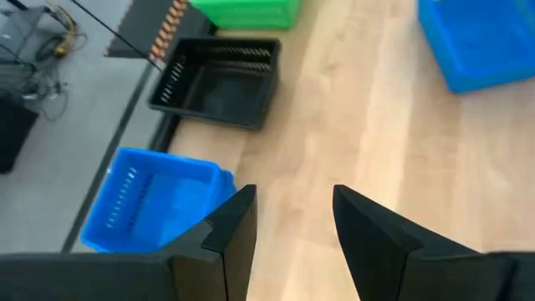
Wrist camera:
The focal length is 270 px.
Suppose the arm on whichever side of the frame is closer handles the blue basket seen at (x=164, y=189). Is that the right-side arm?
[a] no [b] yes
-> a
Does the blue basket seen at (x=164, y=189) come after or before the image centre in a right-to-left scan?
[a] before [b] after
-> b
